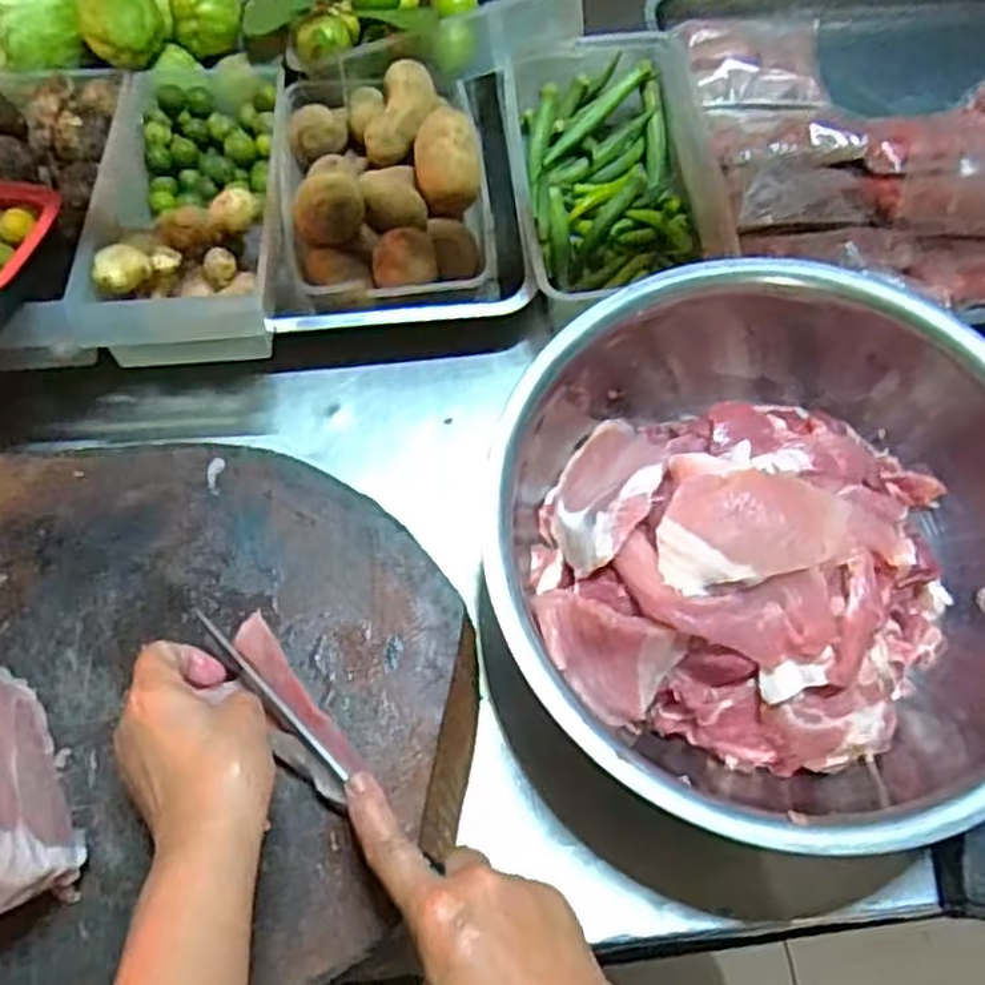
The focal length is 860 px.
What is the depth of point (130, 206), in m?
0.64
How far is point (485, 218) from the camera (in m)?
0.66
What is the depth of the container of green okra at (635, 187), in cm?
72.7
